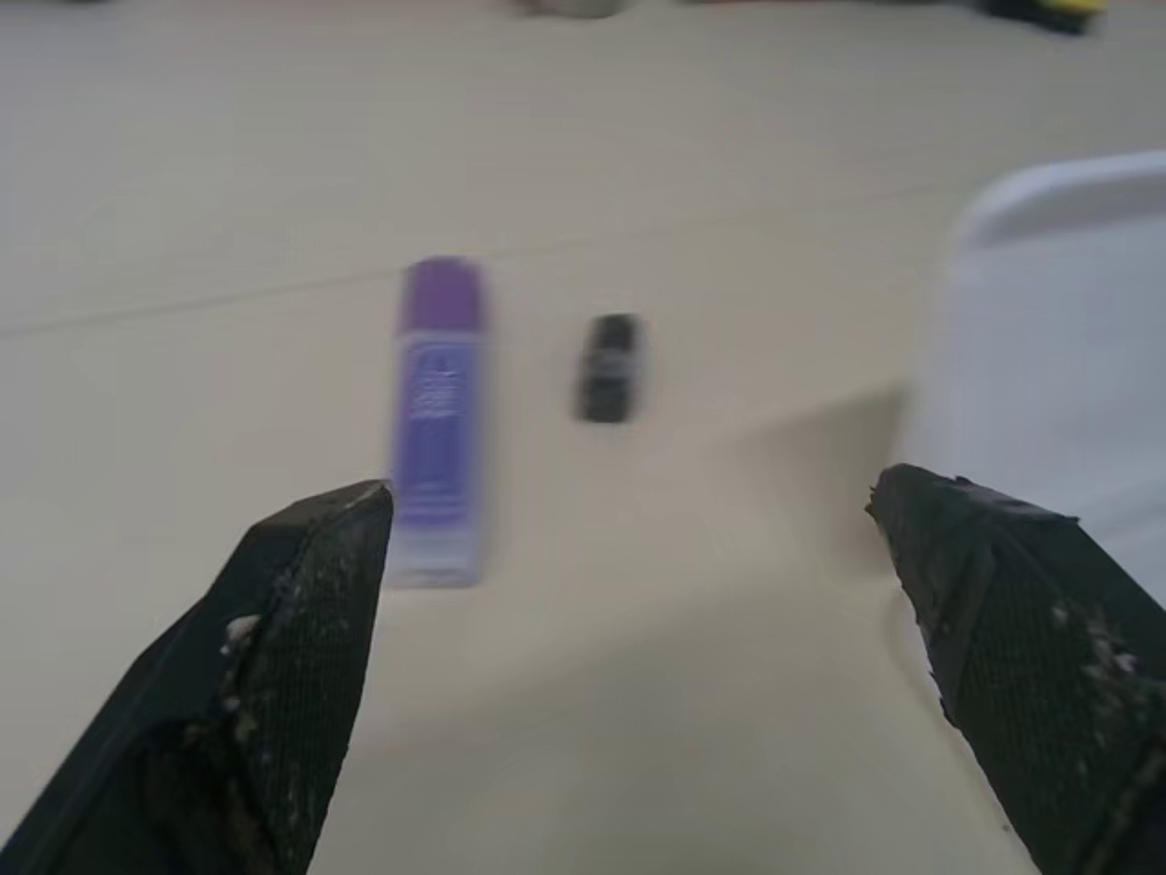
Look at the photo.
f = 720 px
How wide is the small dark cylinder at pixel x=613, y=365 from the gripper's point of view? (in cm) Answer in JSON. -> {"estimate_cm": 1.7}
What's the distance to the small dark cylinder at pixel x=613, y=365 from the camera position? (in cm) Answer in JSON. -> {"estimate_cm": 21.6}
